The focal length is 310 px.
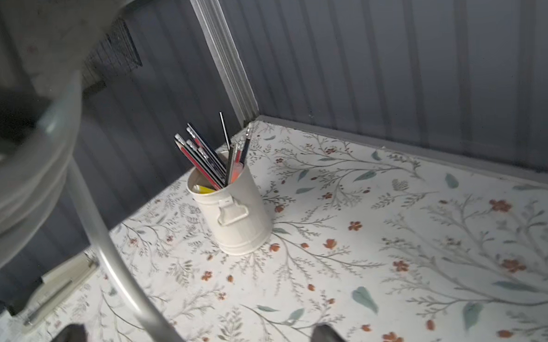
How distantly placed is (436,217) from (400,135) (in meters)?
0.187

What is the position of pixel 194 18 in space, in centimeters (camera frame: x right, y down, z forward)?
(-19.0, -33.7, 70.5)

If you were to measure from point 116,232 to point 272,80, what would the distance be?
473 millimetres

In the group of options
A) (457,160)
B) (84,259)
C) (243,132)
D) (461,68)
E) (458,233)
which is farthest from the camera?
(243,132)

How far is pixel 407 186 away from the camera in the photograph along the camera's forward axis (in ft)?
1.542

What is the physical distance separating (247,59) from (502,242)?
57.7 cm

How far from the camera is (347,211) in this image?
464 mm

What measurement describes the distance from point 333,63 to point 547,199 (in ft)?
1.059

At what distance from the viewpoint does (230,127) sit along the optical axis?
836mm

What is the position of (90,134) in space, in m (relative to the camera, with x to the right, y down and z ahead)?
(-0.396, -0.074, 0.601)

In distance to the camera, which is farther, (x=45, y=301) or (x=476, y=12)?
(x=45, y=301)

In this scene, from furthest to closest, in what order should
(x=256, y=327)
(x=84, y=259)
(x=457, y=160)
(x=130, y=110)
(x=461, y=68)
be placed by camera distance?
(x=130, y=110) → (x=84, y=259) → (x=457, y=160) → (x=461, y=68) → (x=256, y=327)

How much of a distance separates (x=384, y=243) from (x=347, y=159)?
17.4 centimetres

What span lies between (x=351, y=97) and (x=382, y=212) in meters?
0.228

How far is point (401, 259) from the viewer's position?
387 mm

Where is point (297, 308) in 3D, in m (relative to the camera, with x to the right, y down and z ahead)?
(0.022, 0.146, 0.373)

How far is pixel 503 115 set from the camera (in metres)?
0.446

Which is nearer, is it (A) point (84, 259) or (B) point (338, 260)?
(B) point (338, 260)

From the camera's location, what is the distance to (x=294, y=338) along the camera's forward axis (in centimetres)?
34.6

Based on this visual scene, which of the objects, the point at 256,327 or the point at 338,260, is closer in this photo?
the point at 256,327

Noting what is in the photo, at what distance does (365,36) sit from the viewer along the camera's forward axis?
1.658ft

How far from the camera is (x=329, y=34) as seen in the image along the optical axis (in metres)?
0.548

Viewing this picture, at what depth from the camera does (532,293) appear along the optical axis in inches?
13.09
